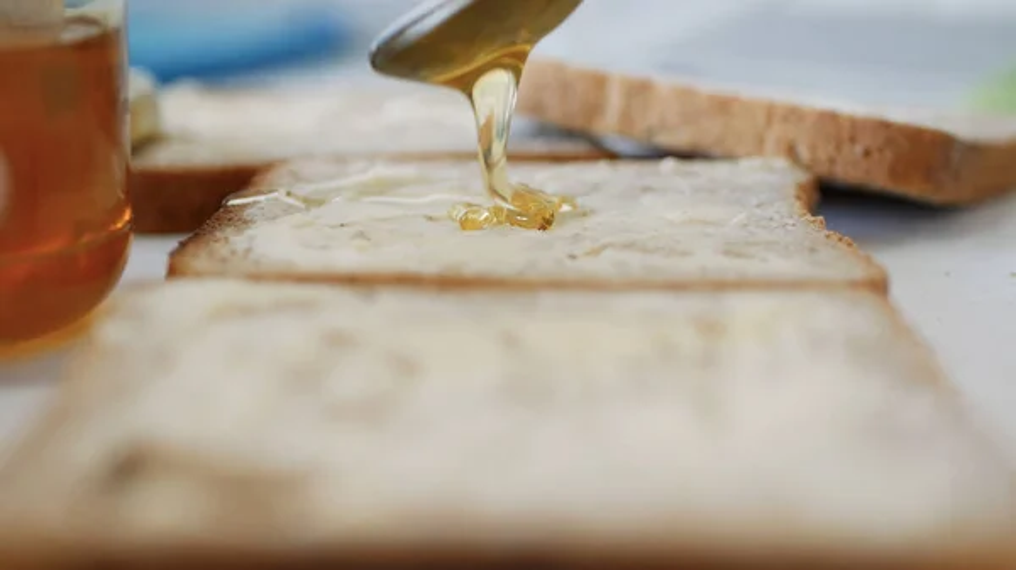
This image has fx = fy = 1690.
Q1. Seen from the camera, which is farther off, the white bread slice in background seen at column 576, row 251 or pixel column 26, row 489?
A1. the white bread slice in background seen at column 576, row 251

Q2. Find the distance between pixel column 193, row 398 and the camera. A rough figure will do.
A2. approximately 20 cm

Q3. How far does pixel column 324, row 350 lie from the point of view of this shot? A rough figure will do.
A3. approximately 22 cm

